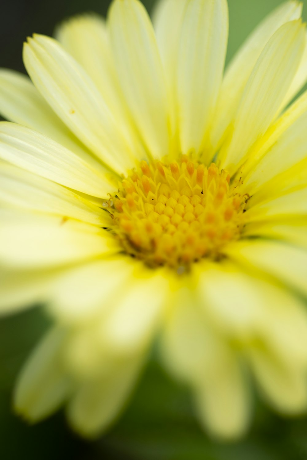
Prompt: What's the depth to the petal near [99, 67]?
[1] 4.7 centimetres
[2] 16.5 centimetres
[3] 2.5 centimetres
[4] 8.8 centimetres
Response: [4] 8.8 centimetres

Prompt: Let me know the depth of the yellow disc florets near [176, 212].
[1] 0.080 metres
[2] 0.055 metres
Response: [1] 0.080 metres

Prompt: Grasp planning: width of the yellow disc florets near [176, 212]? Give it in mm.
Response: 15 millimetres

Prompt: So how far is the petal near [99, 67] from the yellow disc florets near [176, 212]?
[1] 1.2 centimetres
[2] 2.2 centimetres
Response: [2] 2.2 centimetres

